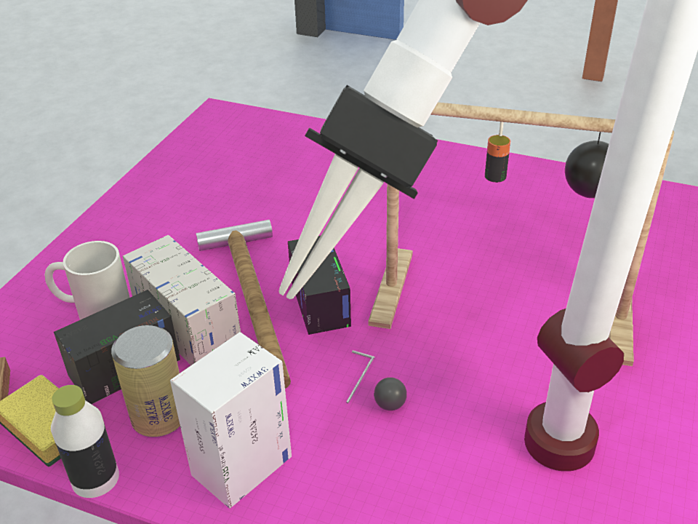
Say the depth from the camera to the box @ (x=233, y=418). 823 mm
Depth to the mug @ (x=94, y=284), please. 1057 mm
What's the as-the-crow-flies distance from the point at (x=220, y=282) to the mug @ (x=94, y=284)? 165 mm
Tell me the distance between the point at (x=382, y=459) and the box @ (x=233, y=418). 200 mm
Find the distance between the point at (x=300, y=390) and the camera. 1019 mm
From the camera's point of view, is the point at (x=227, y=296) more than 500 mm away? Yes
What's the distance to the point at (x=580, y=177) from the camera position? 947 mm
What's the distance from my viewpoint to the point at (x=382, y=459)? 936 mm
